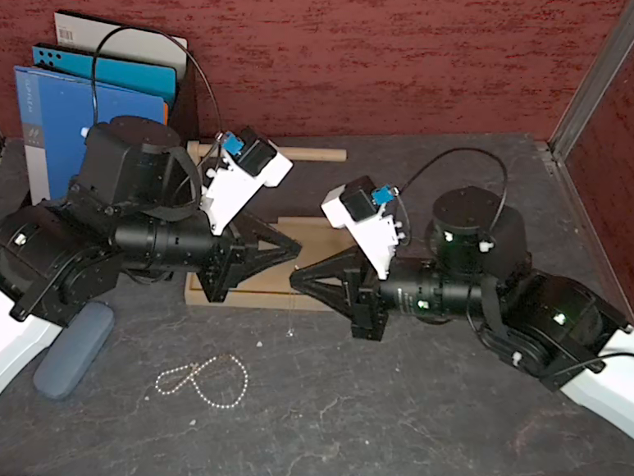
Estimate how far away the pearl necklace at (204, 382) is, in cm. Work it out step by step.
Real size ≈ 14.5 cm
Edge pixels: (157, 382), (251, 382)
Apparent size = 251 - 157 = 94 px
Focal length ≈ 590 px
Distance from the camera = focal length × real size / apparent size = 590 × 14.5 / 94 = 91.0 cm
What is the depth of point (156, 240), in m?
0.50
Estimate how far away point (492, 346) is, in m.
0.49
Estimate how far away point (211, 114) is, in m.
1.21
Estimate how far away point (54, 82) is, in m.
0.90
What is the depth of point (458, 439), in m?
0.86
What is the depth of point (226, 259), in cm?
49.9
